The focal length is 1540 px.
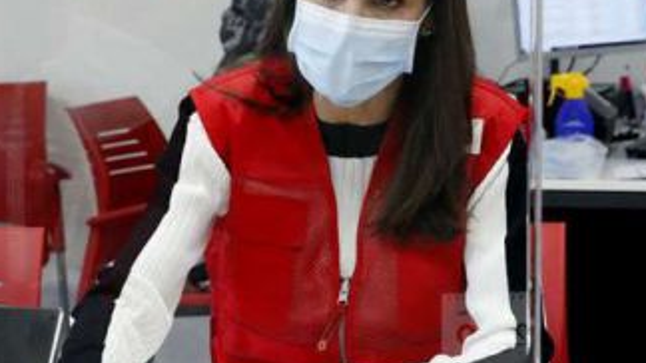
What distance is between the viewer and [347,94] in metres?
1.77

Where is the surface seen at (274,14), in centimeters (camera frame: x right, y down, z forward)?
(-6, -20, 184)

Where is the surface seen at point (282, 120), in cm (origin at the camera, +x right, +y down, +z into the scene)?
(-5, -7, 181)

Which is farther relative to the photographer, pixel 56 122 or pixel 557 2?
pixel 557 2

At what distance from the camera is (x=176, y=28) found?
2.01 metres

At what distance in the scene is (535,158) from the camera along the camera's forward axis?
1697mm

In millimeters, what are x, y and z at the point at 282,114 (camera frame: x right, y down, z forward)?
(-48, -79, 1814)

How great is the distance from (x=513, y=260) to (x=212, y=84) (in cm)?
42

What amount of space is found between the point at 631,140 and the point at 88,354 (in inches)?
88.4

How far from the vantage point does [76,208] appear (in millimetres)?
2068

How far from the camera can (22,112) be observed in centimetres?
216

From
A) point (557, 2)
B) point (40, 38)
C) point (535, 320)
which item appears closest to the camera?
point (535, 320)

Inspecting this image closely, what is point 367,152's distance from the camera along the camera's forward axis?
5.98 feet

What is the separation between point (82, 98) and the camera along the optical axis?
2.09 meters

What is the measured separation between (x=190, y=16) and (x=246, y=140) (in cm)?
26

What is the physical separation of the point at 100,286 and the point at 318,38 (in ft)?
1.28

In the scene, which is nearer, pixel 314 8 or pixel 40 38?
pixel 314 8

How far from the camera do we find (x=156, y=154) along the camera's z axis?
1.92 metres

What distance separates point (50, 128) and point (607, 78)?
227 centimetres

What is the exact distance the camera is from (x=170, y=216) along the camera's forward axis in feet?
6.00

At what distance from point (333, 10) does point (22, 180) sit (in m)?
0.66

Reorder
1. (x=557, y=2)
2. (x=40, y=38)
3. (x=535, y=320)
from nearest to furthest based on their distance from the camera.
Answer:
(x=535, y=320)
(x=40, y=38)
(x=557, y=2)

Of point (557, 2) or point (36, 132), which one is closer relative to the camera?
point (36, 132)
